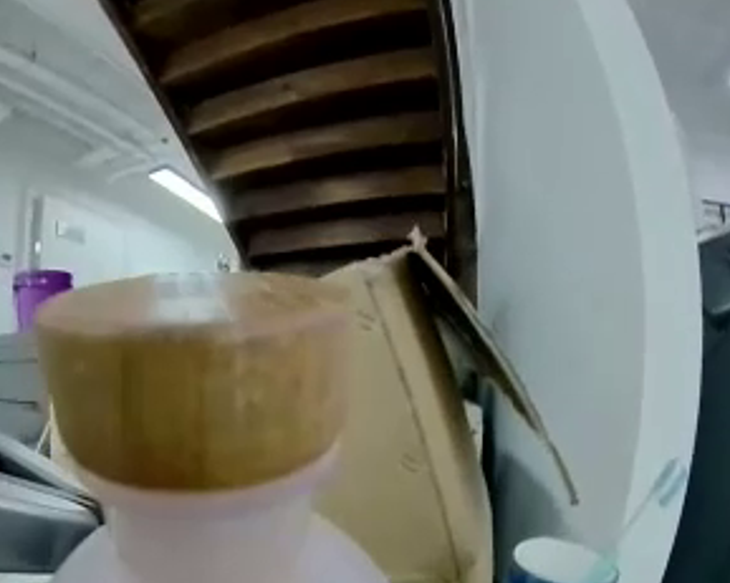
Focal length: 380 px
In three-dimensional space, how far apart are the surface at column 491, row 195 and the surface at column 6, row 281? (in m)

2.72 metres.

What distance separates the surface at column 412, row 498 from the camera? (in m)

0.30 metres.

Tell me the distance from the viewpoint to the surface at column 362, row 79. (in m)

1.66 metres.

Which one is more in the foreground, the surface at column 18, row 299 or the surface at column 3, row 541?

The surface at column 3, row 541.

The surface at column 117, row 145 and the surface at column 491, row 195: which one is nearer to the camera?

The surface at column 491, row 195.

What distance is the surface at column 6, row 281 from the camera at? (in m)

1.72 metres.

